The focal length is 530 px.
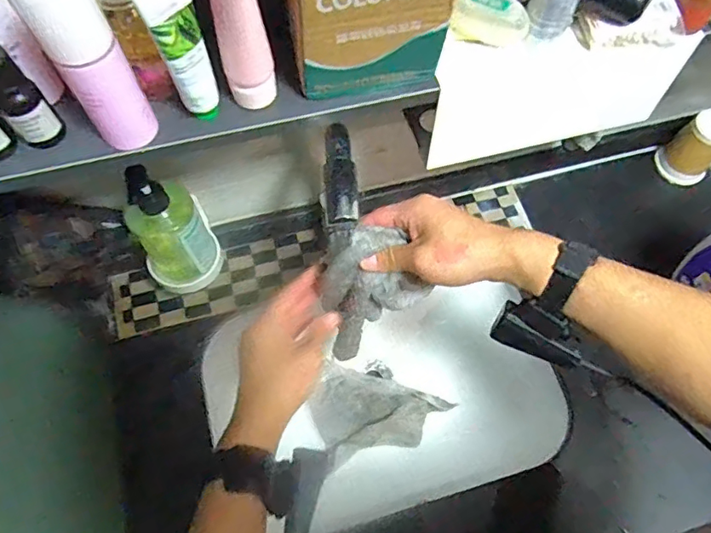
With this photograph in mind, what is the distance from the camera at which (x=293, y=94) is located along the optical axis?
0.407 meters

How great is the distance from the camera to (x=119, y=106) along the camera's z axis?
0.347 metres

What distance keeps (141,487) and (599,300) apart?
51.5 cm

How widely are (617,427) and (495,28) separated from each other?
0.497 meters

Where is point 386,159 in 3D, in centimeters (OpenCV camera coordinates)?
(3.9, -13.4, 66.9)

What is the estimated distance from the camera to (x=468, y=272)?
0.429 metres

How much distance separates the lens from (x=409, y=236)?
0.469 metres

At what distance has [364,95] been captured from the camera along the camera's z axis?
0.413m

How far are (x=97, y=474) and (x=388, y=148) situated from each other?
49.4cm

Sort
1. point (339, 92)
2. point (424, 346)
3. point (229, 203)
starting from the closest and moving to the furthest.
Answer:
1. point (339, 92)
2. point (229, 203)
3. point (424, 346)

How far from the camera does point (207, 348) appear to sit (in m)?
0.685

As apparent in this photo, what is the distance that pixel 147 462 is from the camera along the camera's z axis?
61.3 cm

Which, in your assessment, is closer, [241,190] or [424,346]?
[241,190]

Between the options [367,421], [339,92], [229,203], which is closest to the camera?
[339,92]

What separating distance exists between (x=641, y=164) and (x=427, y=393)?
47.2 cm

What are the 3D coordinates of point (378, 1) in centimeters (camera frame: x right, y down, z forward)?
(1.4, -16.2, 32.7)

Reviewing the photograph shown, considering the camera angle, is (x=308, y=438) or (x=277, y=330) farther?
(x=308, y=438)

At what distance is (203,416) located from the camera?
647 millimetres

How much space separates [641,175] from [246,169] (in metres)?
0.587

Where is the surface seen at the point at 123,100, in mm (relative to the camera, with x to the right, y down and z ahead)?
(-149, -107, 348)

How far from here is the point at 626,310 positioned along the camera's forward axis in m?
0.375

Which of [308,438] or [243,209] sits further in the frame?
[308,438]

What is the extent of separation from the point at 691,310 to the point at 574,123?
27.0 cm
